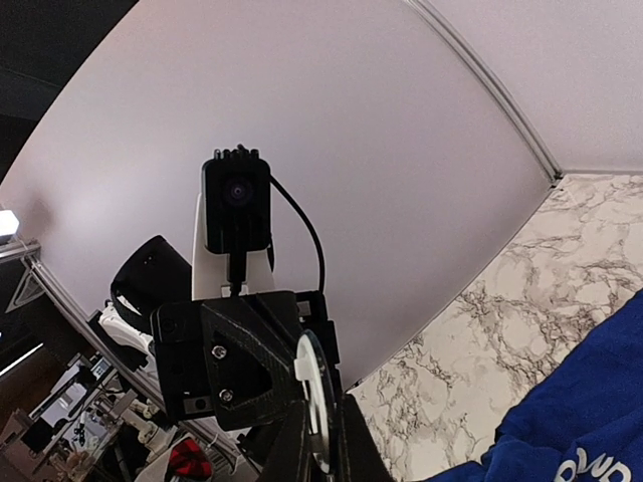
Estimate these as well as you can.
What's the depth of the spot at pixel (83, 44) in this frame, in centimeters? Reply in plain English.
I'd estimate 217.9 cm.
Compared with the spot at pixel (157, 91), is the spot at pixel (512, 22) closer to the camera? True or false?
true
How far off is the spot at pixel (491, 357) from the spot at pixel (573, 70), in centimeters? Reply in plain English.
About 48.2 cm apart.
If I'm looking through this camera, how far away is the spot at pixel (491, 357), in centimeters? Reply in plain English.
Roughly 43.1 cm.
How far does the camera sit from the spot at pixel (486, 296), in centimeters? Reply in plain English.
Somewhere near 54.6 cm.
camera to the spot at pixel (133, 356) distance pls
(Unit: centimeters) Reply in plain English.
I'd say 45.0 cm.
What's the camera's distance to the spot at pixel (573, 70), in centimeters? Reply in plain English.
41.5 cm or so.
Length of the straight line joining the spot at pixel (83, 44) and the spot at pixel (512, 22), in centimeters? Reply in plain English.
Around 314.3 cm.
